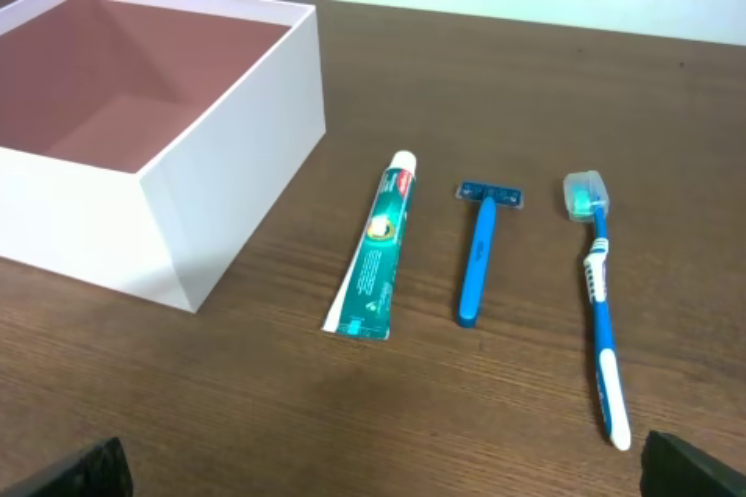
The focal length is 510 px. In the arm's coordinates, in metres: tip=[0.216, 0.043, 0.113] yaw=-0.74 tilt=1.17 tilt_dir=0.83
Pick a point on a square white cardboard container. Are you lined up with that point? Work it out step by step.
Square white cardboard container: at (254, 157)
Spot straight below the gripper: below the picture
Offset right in the picture: about -0.070 m
Offset up in the picture: about 0.213 m
Picture right, in the arm's axes = (cos(yaw), sin(yaw)) = (cos(-0.74), sin(-0.74)) = (0.738, -0.674)
Picture up, in the arm's axes = (-sin(yaw), cos(yaw)) = (0.674, 0.738)
Move = offset right * picture right + offset up * picture up = -0.070 * (0.738, -0.674) + 0.213 * (0.674, 0.738) = (0.092, 0.204) m
New position = tip + move = (0.216, 0.043) + (0.092, 0.204) = (0.308, 0.247) m
Length of the move = sqrt(0.092^2 + 0.204^2) = 0.224 m
Lined up (within 0.02 m)? 0.224 >= 0.02, so no
